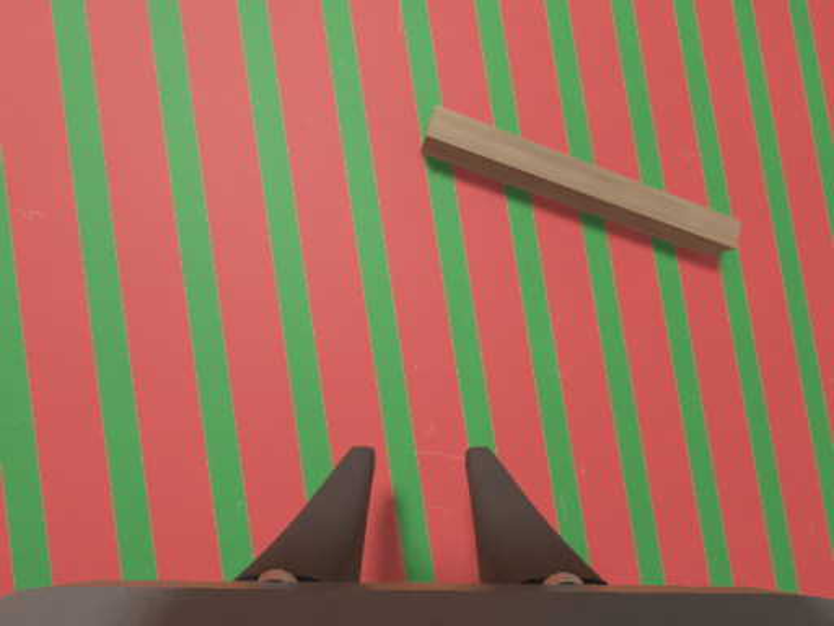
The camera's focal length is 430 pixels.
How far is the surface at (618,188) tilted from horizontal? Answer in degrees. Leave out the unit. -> 0
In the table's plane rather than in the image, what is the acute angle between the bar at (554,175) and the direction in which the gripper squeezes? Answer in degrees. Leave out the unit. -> 16
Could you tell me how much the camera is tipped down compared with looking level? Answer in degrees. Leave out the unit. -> 80
